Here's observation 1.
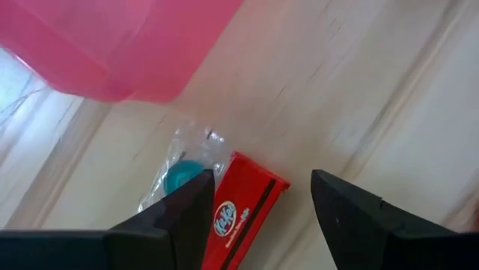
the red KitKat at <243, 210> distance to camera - 13.5 cm
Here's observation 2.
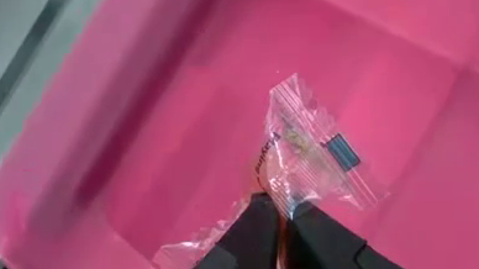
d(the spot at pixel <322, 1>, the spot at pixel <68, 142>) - 14.3 cm
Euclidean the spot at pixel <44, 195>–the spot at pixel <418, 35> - 19.3 cm
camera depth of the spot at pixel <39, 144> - 17.7 cm
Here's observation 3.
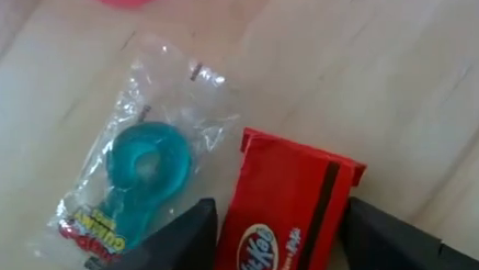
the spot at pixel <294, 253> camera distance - 8.7 cm
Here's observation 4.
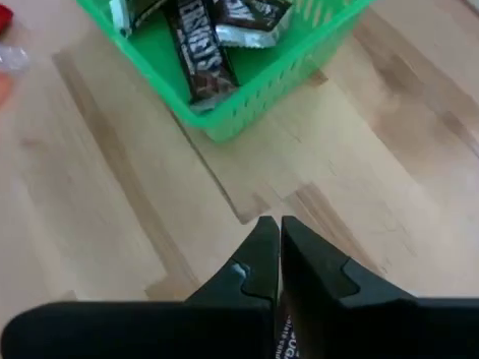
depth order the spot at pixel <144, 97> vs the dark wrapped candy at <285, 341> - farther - the spot at pixel <144, 97>
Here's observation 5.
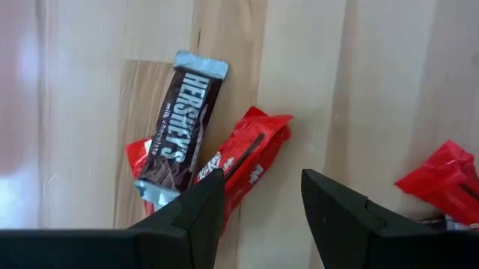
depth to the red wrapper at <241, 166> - 12.9 cm
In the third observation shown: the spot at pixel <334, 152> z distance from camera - 10.5 cm
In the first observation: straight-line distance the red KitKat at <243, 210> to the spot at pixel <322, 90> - 8.2 cm
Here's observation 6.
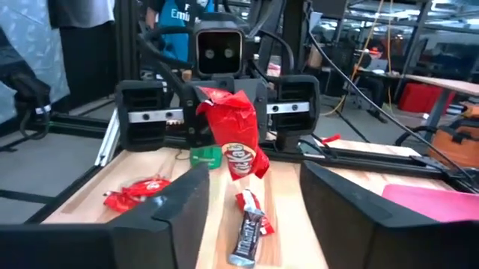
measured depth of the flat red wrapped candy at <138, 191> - 36.7 cm
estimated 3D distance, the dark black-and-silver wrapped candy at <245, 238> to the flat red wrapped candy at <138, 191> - 17.6 cm
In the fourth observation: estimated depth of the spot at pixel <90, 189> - 18.3 cm
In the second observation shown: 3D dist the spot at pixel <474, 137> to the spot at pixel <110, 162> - 18.2 cm
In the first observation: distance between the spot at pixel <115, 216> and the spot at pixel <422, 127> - 19.0 cm
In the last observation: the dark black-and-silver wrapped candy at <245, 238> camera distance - 31.8 cm
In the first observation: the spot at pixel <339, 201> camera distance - 8.1 cm
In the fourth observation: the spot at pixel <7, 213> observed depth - 18.3 cm
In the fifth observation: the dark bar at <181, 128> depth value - 13.6 cm
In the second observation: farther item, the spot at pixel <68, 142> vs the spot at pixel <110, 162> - the spot at pixel <110, 162>
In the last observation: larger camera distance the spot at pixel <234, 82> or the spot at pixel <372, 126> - the spot at pixel <372, 126>
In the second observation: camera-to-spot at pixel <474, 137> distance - 17.2 cm
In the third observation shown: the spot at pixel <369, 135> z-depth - 10.3 cm
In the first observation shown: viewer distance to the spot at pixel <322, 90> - 13.9 cm
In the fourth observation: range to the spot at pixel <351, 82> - 18.9 cm
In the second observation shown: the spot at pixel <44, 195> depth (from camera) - 19.4 cm
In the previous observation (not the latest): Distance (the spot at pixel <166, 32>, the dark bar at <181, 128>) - 6.0 cm
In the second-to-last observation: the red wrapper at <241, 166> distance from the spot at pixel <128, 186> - 8.1 cm
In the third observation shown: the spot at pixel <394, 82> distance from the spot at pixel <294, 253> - 5.7 cm
